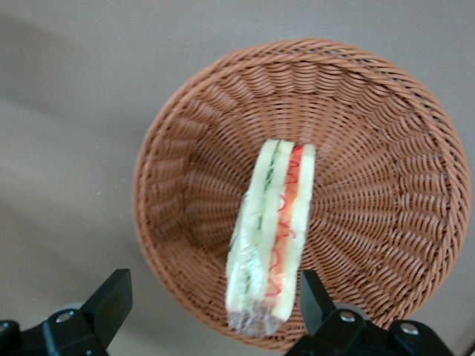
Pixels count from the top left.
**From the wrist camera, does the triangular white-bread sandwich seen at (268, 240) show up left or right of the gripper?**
right

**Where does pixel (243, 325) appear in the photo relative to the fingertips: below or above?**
Below

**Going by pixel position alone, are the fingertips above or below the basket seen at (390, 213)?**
Below

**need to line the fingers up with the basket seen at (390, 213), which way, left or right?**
right

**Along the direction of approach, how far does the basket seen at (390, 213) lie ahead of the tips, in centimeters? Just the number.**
12.4

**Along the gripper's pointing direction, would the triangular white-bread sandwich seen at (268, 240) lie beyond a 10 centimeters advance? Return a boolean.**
False

